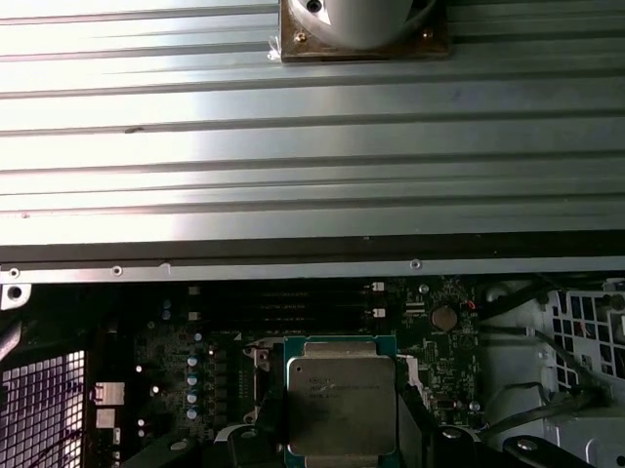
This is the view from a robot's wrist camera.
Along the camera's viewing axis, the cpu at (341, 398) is 14.7 centimetres out.
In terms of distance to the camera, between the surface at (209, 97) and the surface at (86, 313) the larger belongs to the surface at (209, 97).
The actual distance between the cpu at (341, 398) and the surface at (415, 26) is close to 34.2 centimetres.
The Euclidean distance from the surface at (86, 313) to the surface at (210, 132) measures 19.7 centimetres.
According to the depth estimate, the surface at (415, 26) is 35.5 centimetres from the camera.
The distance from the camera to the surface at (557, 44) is 36.5 centimetres.
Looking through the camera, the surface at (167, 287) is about 32.7 centimetres away.
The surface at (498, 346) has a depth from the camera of 32.7 centimetres.
